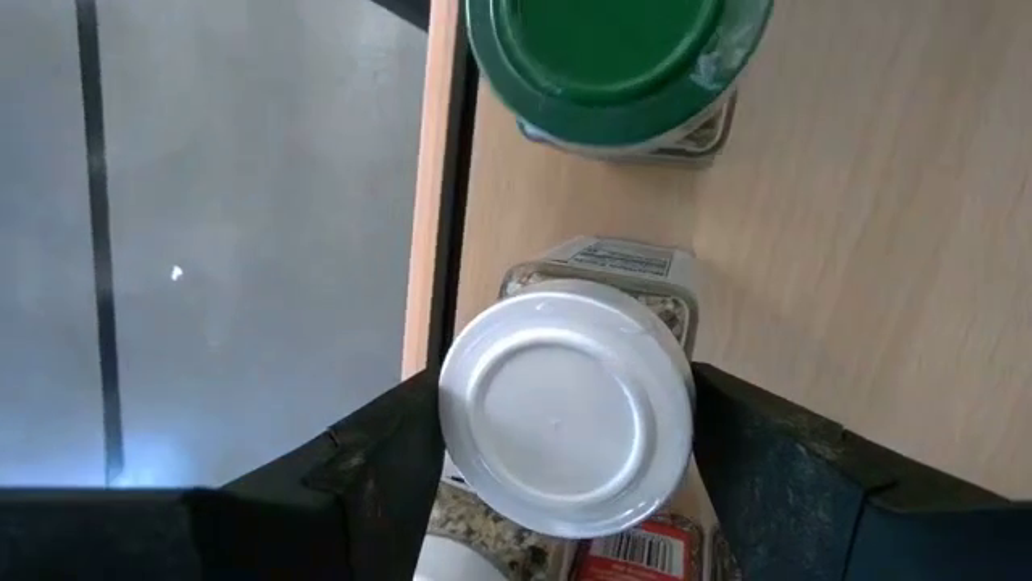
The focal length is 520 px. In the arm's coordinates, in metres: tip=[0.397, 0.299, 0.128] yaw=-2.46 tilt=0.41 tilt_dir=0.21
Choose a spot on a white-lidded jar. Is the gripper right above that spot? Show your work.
White-lidded jar: pixel (568, 388)
Where the gripper would land: (567, 386)
Error right in the image ≈ 0.007 m
Error up in the image ≈ 0.009 m
Image right, in the arm's axes = (cos(yaw), sin(yaw)) = (cos(-2.46), sin(-2.46)) = (-0.777, -0.630)
Image up, in the arm's axes = (-sin(yaw), cos(yaw)) = (0.630, -0.777)
Move = error right · image right + error up · image up = 0.007 · (-0.777, -0.630) + 0.009 · (0.630, -0.777) = (0.000, -0.011) m
Goal = tip + move = (0.397, 0.299) + (0.000, -0.011) = (0.397, 0.288) m
Length of the move = √(0.000² + (-0.011)²) = 0.011 m
Lined up (within 0.02 m)? 0.011 < 0.02, so yes
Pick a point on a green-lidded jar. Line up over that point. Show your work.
Green-lidded jar: pixel (610, 71)
Where the gripper would land: (567, 386)
Error right in the image ≈ 0.013 m
Error up in the image ≈ 0.055 m
Image right, in the arm's axes = (cos(yaw), sin(yaw)) = (cos(-2.46), sin(-2.46)) = (-0.777, -0.630)
Image up, in the arm's axes = (-sin(yaw), cos(yaw)) = (0.630, -0.777)
Move = error right · image right + error up · image up = 0.013 · (-0.777, -0.630) + 0.055 · (0.630, -0.777) = (0.025, -0.051) m
Goal = tip + move = (0.397, 0.299) + (0.025, -0.051) = (0.422, 0.248) m
Length of the move = √(0.025² + (-0.051)²) = 0.057 m
Lined up before the move (within 0.02 m)? 0.057 ≥ 0.02, so no
